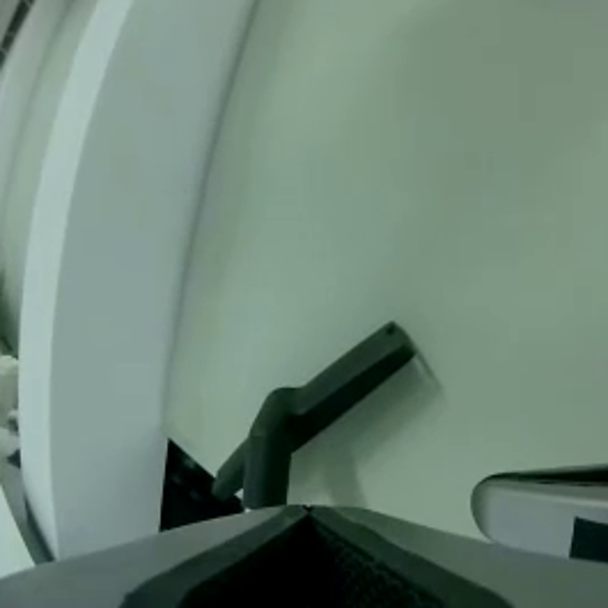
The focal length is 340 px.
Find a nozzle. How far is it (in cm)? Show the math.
Pixel: (320, 402)
Edge pixels: (240, 490), (390, 322)
Size in the image = √((390 - 240)² + (490 - 322)²) = 225 px
Physical size ≈ 19.2 cm
Distance from the camera = focal length × physical size / size in the image = 340 × 19.2 / 225 = 29.0 cm
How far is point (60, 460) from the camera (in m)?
0.42
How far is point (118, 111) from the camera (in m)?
0.36
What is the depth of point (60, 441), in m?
0.41
